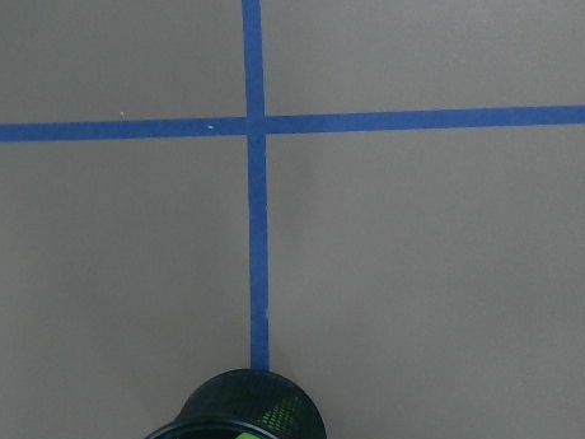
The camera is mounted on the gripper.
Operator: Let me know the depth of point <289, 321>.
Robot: 318 millimeters
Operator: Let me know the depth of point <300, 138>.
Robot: 320 millimeters
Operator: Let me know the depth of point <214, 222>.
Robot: 322 millimeters
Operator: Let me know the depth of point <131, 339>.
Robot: 322 millimeters
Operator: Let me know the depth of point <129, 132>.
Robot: 326 millimeters
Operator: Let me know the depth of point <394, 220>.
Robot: 316 millimeters
